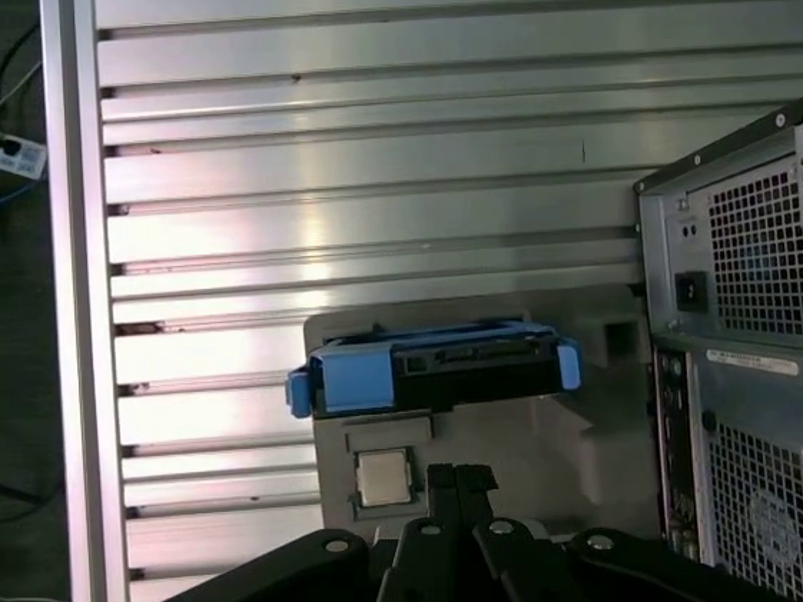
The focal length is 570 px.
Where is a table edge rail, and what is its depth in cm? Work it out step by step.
Location: (72, 280)
Endpoints: (53, 267), (107, 264)
Size in pixels = sqrt((107 - 53)^2 + (267 - 264)^2) = 54 px
Actual size ≈ 3.6 cm
Depth = focal length * actual size / size in pixels = 570 * 3.6 / 54 = 38.0 cm
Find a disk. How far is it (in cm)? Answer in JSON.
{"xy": [437, 366], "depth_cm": 22.2}
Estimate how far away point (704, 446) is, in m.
0.31
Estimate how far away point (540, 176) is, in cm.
38.5
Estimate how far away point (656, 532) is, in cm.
36.9
